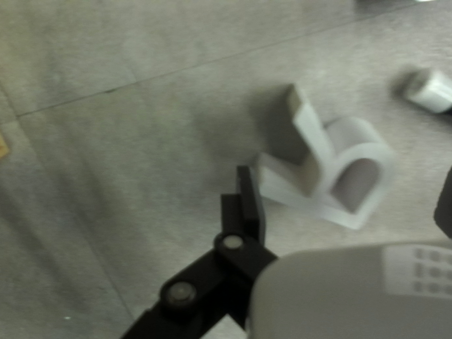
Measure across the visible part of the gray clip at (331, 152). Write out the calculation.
Real size ≈ 6.1 cm
Opposite edges: (304, 211), (349, 116)
Size in the image = √((349 − 304)² + (211 − 116)²) = 105 px
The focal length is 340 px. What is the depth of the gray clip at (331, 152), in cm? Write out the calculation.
Depth = focal length × real size / size in the image = 340 × 6.1 / 105 = 19.8 cm
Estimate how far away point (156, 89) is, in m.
0.197
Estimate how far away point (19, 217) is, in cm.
24.7
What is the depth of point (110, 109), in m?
0.204
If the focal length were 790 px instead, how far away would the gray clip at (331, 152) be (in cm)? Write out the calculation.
Depth = focal length × real size / size in the image = 790 × 6.1 / 105 = 45.9 cm
